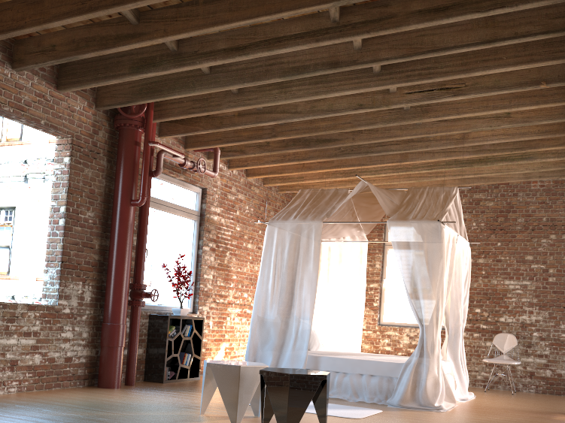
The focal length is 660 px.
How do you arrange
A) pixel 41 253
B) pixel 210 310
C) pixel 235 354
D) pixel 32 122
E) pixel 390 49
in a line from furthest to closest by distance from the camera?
pixel 41 253 > pixel 235 354 > pixel 210 310 > pixel 32 122 > pixel 390 49

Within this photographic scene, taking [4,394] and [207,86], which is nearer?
[4,394]

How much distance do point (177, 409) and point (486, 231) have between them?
6.52m

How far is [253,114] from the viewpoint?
8030mm

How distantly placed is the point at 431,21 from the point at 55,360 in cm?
490

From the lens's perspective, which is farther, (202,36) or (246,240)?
(246,240)

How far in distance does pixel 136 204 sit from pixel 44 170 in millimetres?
15466

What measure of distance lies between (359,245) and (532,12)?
15.4 ft

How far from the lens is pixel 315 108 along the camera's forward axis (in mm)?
7694

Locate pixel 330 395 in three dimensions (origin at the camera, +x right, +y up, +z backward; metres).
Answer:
(0.57, -2.14, -7.54)

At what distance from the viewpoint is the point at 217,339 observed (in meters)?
9.78

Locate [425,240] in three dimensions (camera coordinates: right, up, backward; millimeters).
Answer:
(1624, -327, -7527)

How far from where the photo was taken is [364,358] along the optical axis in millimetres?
7744

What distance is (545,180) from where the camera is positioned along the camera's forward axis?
1046 cm

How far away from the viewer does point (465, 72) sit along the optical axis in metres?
6.42

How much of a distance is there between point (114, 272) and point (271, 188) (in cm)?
452

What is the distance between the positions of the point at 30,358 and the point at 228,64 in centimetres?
355

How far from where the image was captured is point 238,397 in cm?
539

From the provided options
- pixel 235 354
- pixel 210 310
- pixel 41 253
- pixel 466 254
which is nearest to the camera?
pixel 466 254

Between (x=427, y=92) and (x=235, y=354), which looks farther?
(x=235, y=354)

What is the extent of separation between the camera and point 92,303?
24.2ft

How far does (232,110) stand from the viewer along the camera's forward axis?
752cm

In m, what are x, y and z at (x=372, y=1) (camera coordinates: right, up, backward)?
(0.73, 1.71, -5.65)
